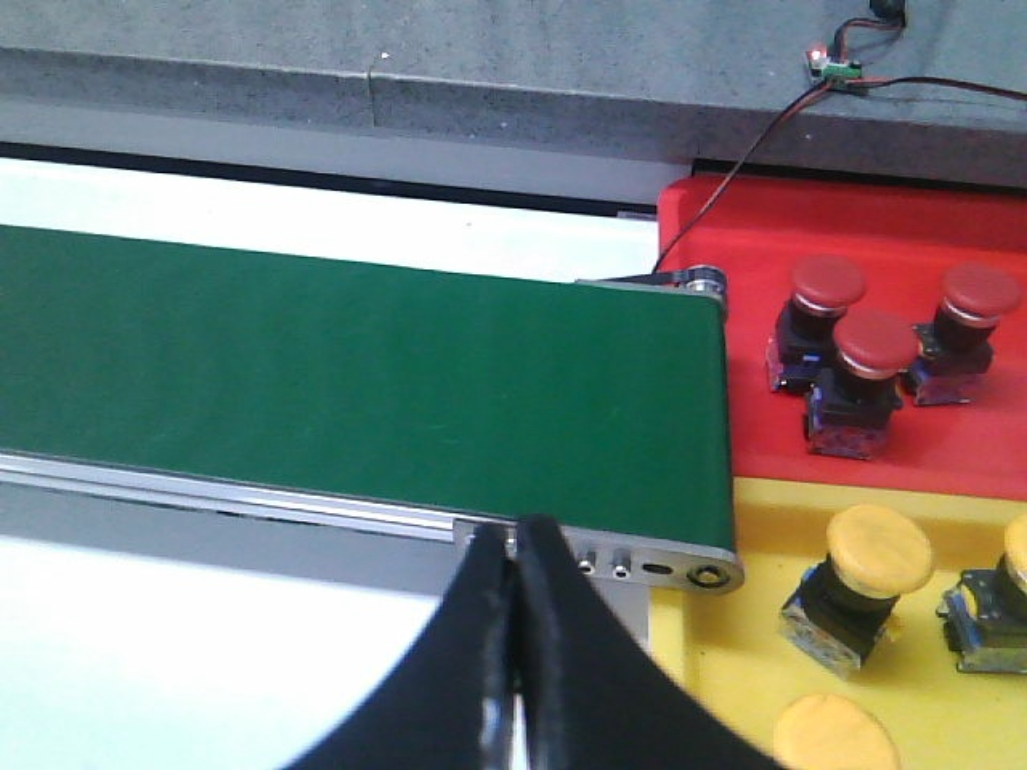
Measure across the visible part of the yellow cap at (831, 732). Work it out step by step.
True size: about 3.5 cm
Opposite edges: (774, 732), (886, 732)
Size in pixels = 886 - 774 = 112 px
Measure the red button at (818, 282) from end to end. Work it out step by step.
True size: about 3.5 cm
Opposite edges: (793, 282), (864, 282)
Size in pixels = 864 - 793 = 71 px
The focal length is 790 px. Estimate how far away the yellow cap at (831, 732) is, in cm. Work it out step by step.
Depth = focal length * true size / size in pixels = 790 * 3.5 / 112 = 24.7 cm
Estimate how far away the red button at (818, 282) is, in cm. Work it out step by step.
Depth = focal length * true size / size in pixels = 790 * 3.5 / 71 = 38.9 cm
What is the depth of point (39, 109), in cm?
59.4
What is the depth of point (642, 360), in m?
0.373
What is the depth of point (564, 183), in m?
0.570
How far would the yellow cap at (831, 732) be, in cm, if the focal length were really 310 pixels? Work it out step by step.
Depth = focal length * true size / size in pixels = 310 * 3.5 / 112 = 9.7 cm
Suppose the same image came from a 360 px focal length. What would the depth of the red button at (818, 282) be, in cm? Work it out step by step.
Depth = focal length * true size / size in pixels = 360 * 3.5 / 71 = 17.7 cm
